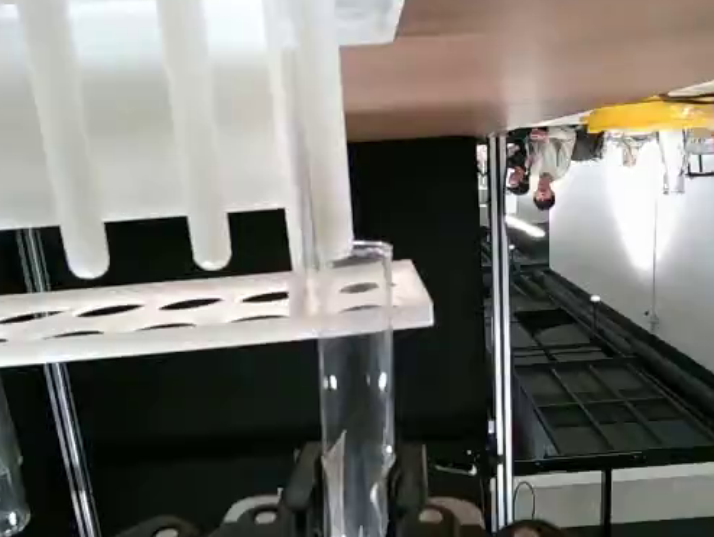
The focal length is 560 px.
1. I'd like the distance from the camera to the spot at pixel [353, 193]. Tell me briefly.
Somewhere near 1.41 m.
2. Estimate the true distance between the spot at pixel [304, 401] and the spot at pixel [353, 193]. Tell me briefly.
About 0.57 m, straight-line.
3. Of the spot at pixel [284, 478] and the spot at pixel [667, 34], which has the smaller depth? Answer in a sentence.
The spot at pixel [667, 34] is the nearer one.
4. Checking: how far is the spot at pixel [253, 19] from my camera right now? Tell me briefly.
About 0.15 m from the camera.
